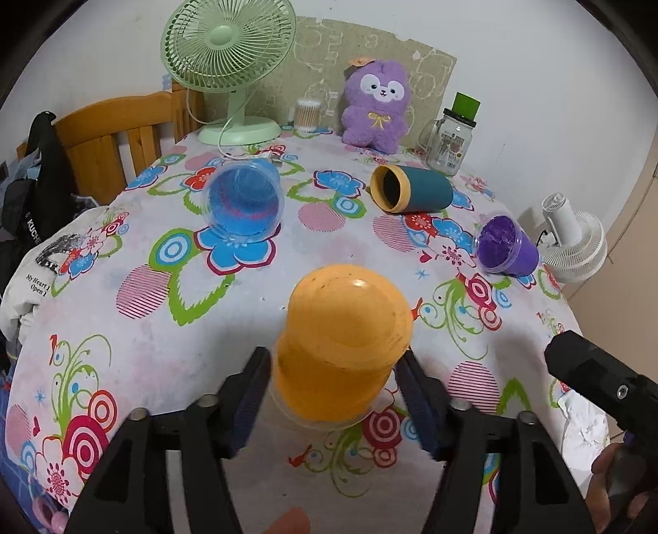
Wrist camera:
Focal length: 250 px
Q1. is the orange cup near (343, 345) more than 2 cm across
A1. Yes.

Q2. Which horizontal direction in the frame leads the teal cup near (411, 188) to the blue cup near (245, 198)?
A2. left

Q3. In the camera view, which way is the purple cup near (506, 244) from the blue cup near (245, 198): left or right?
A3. right

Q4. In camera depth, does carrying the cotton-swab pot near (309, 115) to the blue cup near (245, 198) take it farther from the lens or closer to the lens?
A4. closer

